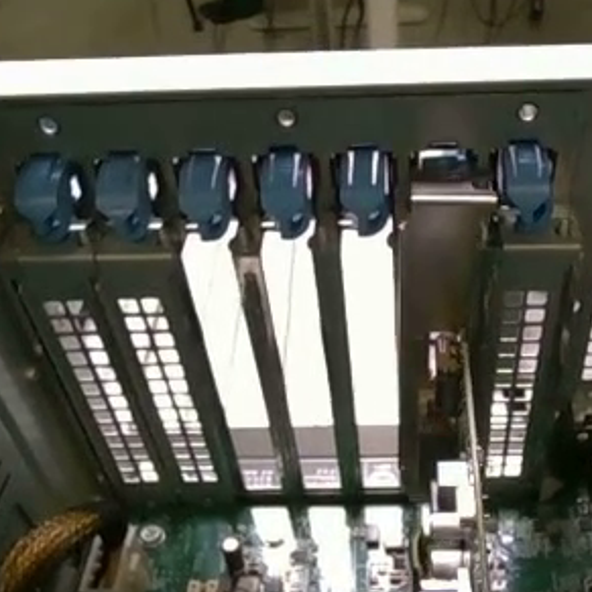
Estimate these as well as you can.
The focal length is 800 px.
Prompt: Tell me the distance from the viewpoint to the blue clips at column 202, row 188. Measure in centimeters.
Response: 20cm, roughly.

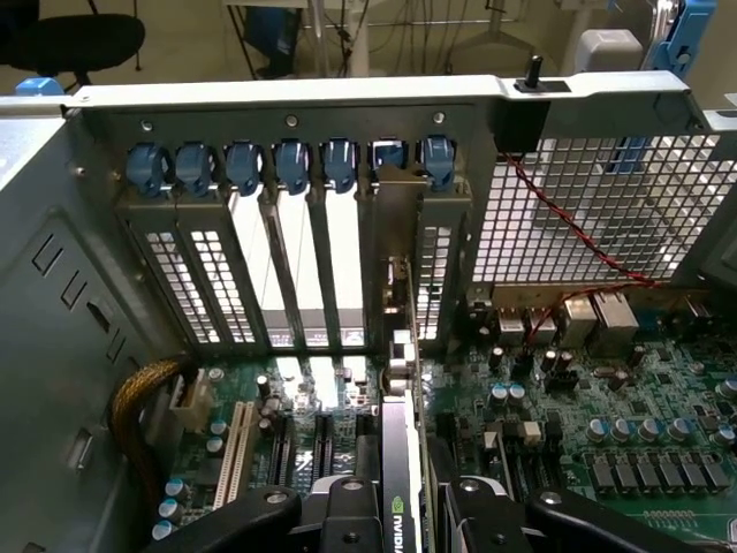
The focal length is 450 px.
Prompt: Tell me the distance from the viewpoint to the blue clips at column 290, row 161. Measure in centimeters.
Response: 18cm, roughly.

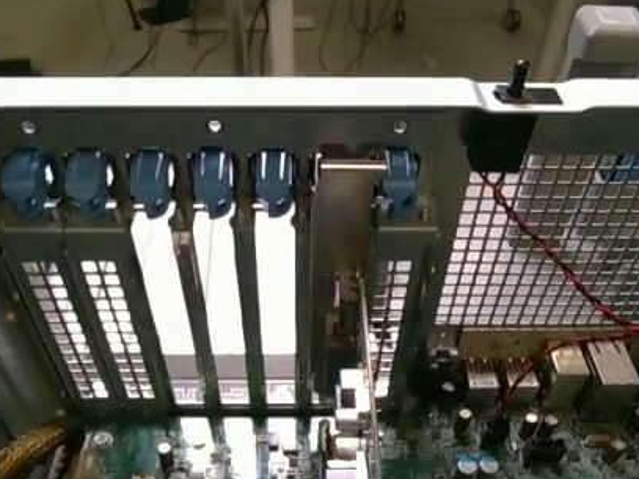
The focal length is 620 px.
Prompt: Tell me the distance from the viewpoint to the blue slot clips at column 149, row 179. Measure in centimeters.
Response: 20cm, roughly.

